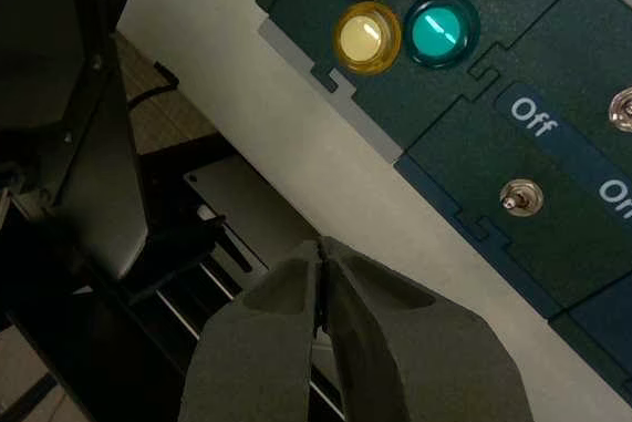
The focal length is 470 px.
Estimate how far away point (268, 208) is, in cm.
56.0
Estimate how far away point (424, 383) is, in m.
0.070
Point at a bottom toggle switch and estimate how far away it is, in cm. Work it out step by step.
Position in the image: (521, 197)
Edge pixels: (521, 178), (521, 216)
Apparent span = 216 - 178 = 38 px
Real span ≈ 1.7 cm
Distance from the camera = focal length × real span / apparent span = 470 × 1.7 / 38 = 21.0 cm
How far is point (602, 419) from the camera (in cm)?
29.1
